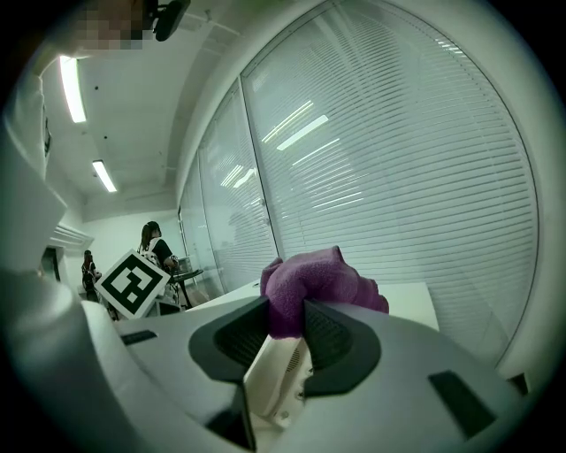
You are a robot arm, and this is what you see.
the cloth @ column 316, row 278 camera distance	9.6 centimetres
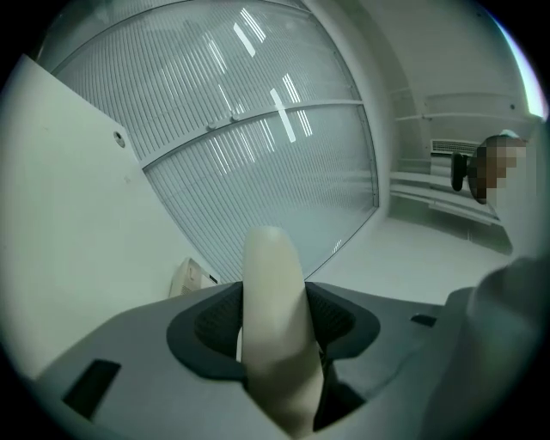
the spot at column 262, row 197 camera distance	65.2 centimetres
